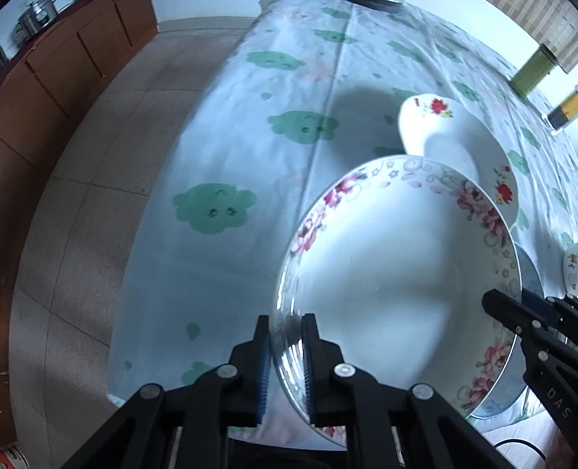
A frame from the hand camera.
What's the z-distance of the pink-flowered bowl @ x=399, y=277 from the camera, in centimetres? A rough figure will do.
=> 14
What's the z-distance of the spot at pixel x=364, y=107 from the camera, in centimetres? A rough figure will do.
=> 25
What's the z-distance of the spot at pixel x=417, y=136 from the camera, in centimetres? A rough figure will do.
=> 23
